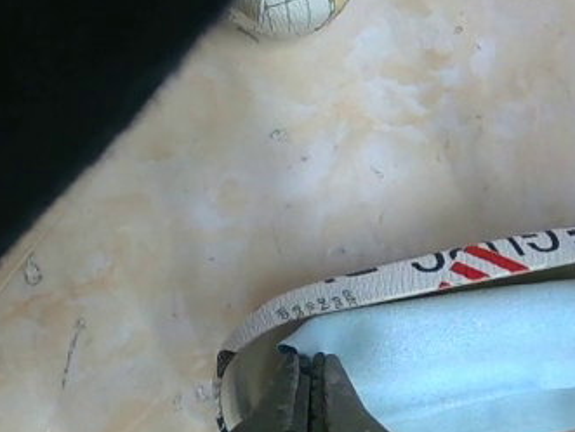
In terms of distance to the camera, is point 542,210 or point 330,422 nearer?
point 330,422

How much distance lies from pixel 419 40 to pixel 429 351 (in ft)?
0.343

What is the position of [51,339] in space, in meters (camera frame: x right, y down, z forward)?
(-0.064, 0.034, 0.183)

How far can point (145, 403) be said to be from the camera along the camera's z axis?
0.185 meters

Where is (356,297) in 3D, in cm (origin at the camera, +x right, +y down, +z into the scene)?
(1.6, 1.8, 15.0)

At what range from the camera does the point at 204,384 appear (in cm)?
18.9

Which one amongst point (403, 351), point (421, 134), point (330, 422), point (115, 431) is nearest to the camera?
point (330, 422)

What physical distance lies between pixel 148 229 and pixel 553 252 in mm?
108

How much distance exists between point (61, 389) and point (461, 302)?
0.108 m

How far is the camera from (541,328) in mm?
162

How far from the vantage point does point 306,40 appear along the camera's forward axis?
20.9 cm

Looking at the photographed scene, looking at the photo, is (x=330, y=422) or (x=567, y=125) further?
(x=567, y=125)

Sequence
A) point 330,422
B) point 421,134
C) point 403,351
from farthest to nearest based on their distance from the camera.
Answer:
point 421,134 > point 403,351 > point 330,422

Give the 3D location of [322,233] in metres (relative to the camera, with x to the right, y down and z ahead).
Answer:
(0.010, 0.005, 0.201)

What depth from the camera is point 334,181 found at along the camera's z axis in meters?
0.204

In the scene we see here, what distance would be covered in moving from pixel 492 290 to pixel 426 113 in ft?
0.233

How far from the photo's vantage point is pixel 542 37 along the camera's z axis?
224 mm

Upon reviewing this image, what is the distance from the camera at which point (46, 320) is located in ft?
0.604

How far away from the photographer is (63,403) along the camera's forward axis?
18.1cm

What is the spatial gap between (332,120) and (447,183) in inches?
1.59

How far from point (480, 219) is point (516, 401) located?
59 millimetres

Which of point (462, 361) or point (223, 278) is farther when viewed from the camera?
point (223, 278)

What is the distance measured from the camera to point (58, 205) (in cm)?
18.9
